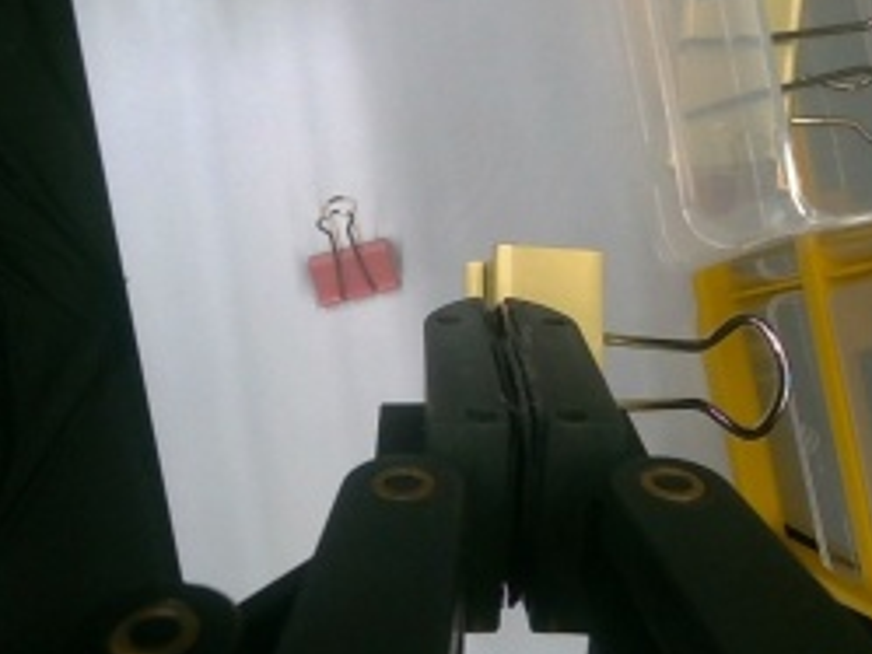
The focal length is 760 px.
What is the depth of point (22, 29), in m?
0.46
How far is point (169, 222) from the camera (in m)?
0.40
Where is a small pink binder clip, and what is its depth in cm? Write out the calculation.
Position in the image: (355, 271)
Edges: (313, 257), (384, 238)
Size in the image = √((384 - 313)² + (257 - 238)²) = 73 px
Actual size ≈ 3.7 cm
Distance from the camera = focal length × actual size / size in the image = 760 × 3.7 / 73 = 38.5 cm
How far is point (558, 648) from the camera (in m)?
0.40
